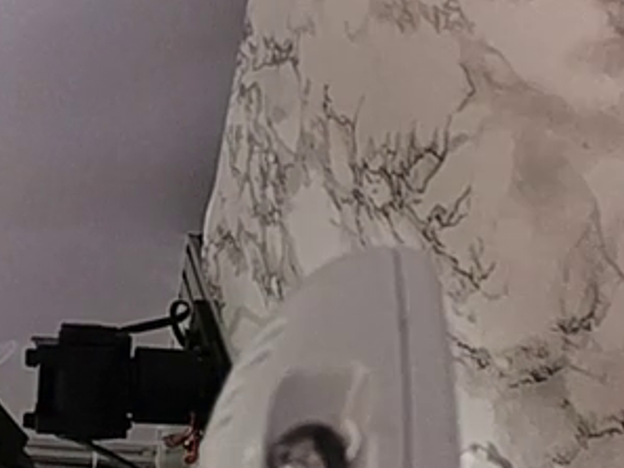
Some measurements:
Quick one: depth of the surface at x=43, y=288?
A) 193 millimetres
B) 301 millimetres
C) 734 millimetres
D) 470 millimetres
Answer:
C
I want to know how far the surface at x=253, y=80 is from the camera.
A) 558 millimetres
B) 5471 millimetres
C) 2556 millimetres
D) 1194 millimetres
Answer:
A
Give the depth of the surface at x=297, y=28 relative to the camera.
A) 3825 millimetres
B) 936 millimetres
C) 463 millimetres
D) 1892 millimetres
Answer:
C
